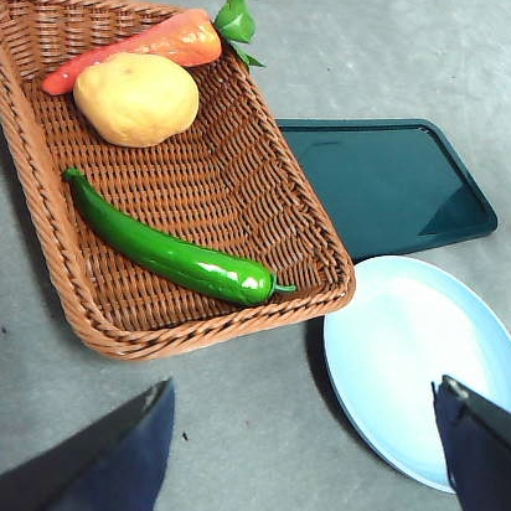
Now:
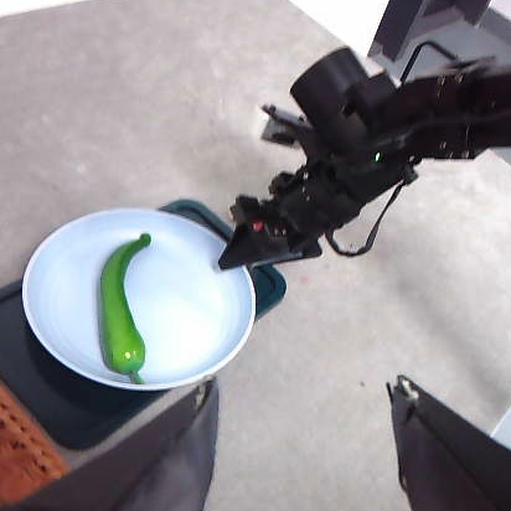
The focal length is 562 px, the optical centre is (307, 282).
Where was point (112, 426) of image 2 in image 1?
hidden
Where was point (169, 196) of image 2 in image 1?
[412, 114]
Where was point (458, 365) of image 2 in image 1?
out of view
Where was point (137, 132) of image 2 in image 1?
[395, 57]
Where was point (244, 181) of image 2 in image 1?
[473, 132]
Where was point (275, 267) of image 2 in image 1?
[488, 207]
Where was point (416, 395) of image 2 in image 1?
on the gripper
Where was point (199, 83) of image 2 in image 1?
[448, 44]
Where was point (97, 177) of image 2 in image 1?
[360, 76]
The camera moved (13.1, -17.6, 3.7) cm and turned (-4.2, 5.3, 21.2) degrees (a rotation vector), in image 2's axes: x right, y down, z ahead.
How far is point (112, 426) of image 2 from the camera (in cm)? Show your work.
Same point in image 1: hidden, so can't triangulate
Estimated depth ≈ 45.5 cm
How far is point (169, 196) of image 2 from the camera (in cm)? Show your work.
Same point in image 1: (412, 114)
Lens distortion: small
With the camera's turn undone = (412, 114) rotated by (4.2, -5.3, -21.2) degrees = (286, 53)
Shift in y = 53 − 196 = -143 px
Pixels from centre = 53 − 282 = -229 px
Depth = (focal length × move down − pixels from centre × move ahead) ÷ shift = (562 × (-17.6) − (-229) × 3.7) ÷ (-143) = (-9891.2 − (-847.3)) ÷ (-143) = -9043.9 ÷ (-143) = 63.2 cm
